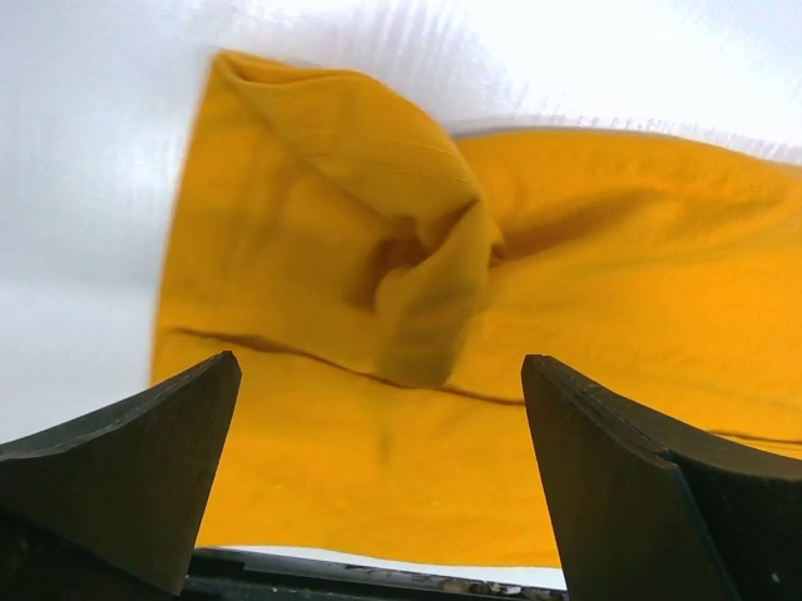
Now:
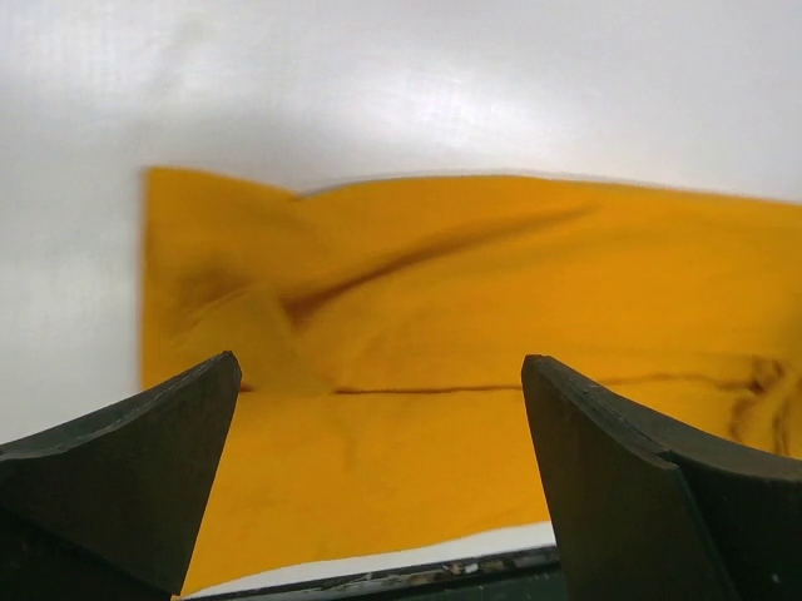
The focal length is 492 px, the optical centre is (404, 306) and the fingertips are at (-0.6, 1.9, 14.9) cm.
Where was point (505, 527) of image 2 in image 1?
[557, 568]
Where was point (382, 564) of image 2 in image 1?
[404, 567]
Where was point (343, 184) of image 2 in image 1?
[495, 127]
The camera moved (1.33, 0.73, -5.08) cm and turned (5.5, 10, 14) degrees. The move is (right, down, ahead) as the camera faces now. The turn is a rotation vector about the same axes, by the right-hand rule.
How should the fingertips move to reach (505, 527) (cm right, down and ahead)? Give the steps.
In image 1: (557, 568)
Lens distortion: small
With the camera's turn undone = (557, 568) rotated by (-5.5, -10, -14) degrees = (537, 581)
Disparity in y = 581 - 527 = 54 px
Pixels from centre = 581 - 306 = 275 px
Depth = (focal length * move down - pixels from centre * move ahead) / disparity = (492 * 0.73 - 275 * (-5.08)) / 54 = (359.16 - (-1397)) / 54 = 1756.16 / 54 = 32.5 cm
Right of the camera ≈ 6.8 cm
Down from the camera ≈ 14.8 cm
Offset = (right, down, depth) - fingertips = (6.8, 14.8, 32.5) - (-0.6, 1.9, 14.9) = (7.4, 12.9, 17.6) cm
Between the fingers? no
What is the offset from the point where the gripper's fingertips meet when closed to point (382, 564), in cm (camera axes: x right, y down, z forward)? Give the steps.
In image 1: (404, 567)
Lens distortion: small
With the camera's turn undone = (404, 567) rotated by (-5.5, -10, -14) degrees = (389, 634)
Disparity in y = 634 - 564 = 70 px
Pixels from centre = 634 - 306 = 328 px
Depth = (focal length * move down - pixels from centre * move ahead) / disparity = (492 * 0.73 - 328 * (-5.08)) / 70 = (359.16 - (-1666.24)) / 70 = 2025.4 / 70 = 28.9 cm
Right of the camera = (x - centre x) * depth / focal length = (382 - 404) * 28.9 / 492 = -1.3 cm
Down from the camera = (y - centre y) * depth / focal length = (564 - 306) * 28.9 / 492 = 15.2 cm
Offset = (right, down, depth) - fingertips = (-1.3, 15.2, 28.9) - (-0.6, 1.9, 14.9) = (-0.7, 13.3, 14.0) cm
Between the fingers? no
